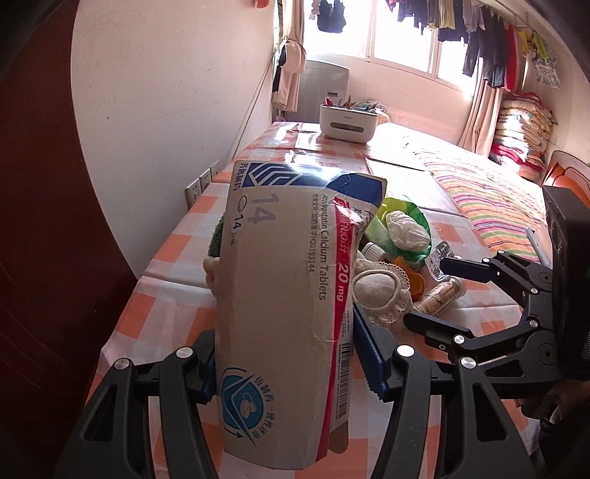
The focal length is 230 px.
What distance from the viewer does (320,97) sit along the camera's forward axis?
5.548ft

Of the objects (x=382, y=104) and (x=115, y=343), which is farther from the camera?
(x=382, y=104)

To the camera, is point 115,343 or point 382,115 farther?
point 382,115

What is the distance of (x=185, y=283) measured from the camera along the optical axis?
238mm

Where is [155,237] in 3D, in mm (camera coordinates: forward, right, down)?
(517, -369, -33)

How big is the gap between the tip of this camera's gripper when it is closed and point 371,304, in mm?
94

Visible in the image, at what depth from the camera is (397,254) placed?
0.847ft

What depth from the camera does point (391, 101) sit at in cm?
200.6

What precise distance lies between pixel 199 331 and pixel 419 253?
26.9cm

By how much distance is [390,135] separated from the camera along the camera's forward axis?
3.576 feet

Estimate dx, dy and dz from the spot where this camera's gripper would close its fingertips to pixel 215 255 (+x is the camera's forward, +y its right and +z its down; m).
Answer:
(0.041, -0.062, -0.031)

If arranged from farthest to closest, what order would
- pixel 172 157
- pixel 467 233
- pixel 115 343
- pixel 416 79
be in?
pixel 416 79
pixel 172 157
pixel 467 233
pixel 115 343

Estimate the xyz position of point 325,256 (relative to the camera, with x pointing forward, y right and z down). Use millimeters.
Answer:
(79, 11, 2)

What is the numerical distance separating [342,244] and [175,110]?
25.21 inches

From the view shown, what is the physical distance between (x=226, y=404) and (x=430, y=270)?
0.27 meters

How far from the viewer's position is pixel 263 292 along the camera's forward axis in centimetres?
7.6

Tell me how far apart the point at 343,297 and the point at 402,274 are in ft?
0.54

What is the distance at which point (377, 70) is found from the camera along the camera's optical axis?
5.919 ft

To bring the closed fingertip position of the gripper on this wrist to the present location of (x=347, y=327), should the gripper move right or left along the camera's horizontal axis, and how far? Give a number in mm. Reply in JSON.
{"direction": "right", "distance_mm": 23}

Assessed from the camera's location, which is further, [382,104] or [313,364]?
[382,104]

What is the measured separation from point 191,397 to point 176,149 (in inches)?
25.60

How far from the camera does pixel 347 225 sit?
8.5cm

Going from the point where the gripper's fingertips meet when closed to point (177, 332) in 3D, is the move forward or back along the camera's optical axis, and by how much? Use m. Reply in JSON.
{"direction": "forward", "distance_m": 0.062}

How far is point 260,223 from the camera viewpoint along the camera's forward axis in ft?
0.27

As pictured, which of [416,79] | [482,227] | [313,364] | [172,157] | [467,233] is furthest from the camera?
[416,79]

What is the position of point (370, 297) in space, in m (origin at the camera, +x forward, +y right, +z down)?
(0.195, 0.069, 0.043)

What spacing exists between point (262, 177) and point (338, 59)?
2.73 metres
